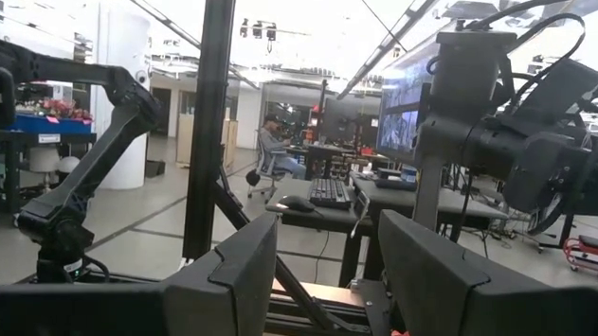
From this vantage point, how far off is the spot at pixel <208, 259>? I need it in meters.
0.068 meters.

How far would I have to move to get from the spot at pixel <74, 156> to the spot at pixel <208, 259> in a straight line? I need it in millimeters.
3958 millimeters.

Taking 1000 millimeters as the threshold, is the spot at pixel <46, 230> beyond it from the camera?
No.

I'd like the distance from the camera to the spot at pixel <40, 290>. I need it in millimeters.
35 millimeters.

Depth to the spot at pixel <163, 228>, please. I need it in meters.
2.963 meters.

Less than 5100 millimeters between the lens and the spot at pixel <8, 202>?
Yes.

